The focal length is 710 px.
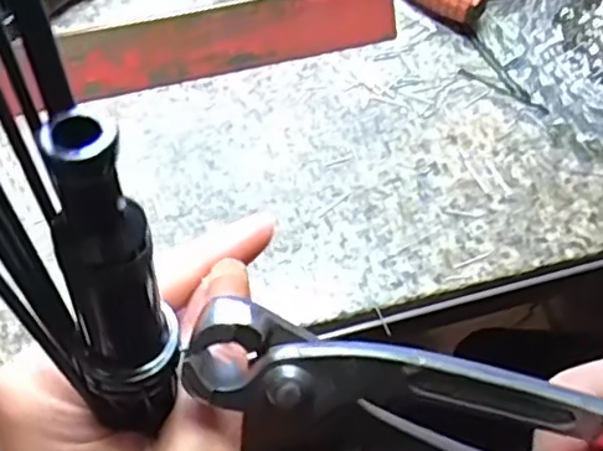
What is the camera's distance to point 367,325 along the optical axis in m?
0.353

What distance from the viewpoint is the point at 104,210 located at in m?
0.123

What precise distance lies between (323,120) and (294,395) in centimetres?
26.4

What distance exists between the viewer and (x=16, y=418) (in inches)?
6.50

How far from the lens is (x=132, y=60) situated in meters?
0.391

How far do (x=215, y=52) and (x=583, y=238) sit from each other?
221mm

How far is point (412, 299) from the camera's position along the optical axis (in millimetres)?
358

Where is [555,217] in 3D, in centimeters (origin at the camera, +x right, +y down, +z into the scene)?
(13.1, -0.3, 38.7)

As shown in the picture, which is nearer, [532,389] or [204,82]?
[532,389]

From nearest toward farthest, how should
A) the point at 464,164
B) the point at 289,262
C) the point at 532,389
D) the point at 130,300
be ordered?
the point at 130,300 < the point at 532,389 < the point at 289,262 < the point at 464,164

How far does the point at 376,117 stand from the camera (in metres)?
0.406

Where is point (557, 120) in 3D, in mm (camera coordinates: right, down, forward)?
(138, -56, 408)

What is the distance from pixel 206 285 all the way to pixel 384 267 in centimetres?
19.0

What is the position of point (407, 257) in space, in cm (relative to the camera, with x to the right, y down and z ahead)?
(5.3, 1.6, 36.7)

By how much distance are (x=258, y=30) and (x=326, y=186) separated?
10.0cm

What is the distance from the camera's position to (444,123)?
16.07 inches

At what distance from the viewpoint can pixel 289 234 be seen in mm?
368

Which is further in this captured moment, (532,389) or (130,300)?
(532,389)

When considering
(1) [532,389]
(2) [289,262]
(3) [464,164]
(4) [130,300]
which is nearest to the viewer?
(4) [130,300]

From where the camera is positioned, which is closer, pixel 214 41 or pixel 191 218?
pixel 191 218

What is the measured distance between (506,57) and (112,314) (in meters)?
0.348

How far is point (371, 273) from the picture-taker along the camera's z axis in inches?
14.32

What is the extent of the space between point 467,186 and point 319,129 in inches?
3.33
